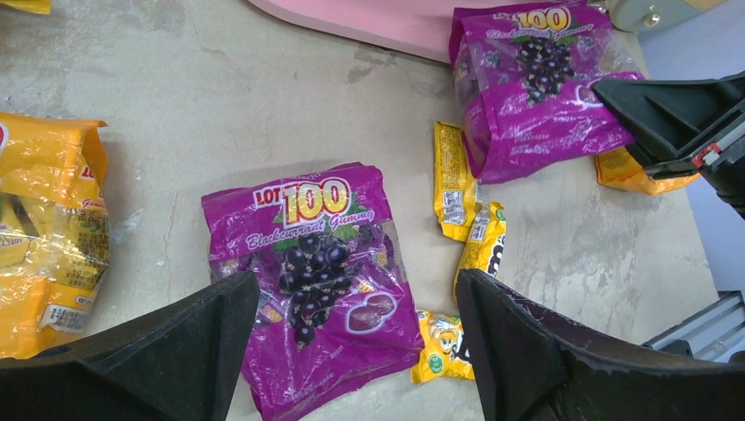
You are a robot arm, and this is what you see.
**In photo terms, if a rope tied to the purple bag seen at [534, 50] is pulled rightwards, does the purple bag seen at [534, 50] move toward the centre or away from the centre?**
Away from the centre

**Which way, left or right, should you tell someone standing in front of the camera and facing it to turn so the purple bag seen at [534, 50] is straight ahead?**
Left

